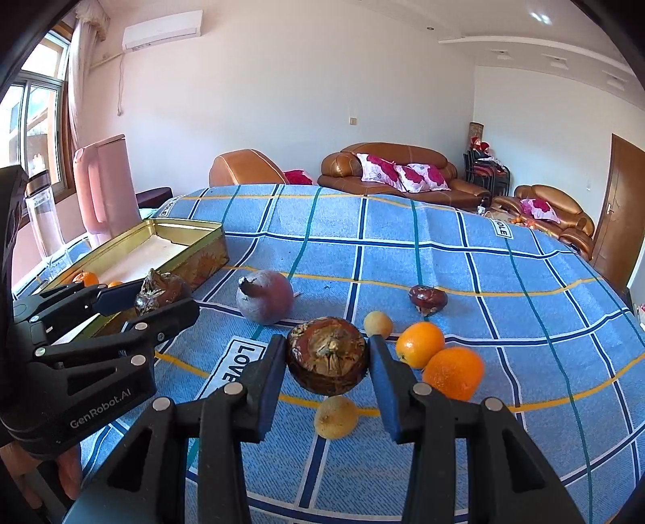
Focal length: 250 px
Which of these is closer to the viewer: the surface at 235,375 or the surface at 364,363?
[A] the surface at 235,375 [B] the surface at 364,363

[B] the surface at 364,363

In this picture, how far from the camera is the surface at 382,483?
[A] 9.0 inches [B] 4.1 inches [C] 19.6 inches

[B] 4.1 inches

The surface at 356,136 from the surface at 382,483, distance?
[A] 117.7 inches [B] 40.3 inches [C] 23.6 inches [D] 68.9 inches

[A] 117.7 inches

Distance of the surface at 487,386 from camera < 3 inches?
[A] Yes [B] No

[B] No

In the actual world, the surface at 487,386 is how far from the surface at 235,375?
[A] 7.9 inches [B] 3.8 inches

[A] 7.9 inches

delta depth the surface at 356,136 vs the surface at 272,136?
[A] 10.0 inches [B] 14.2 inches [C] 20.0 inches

[B] 14.2 inches

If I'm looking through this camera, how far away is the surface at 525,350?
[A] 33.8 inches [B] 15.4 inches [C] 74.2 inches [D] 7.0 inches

[D] 7.0 inches

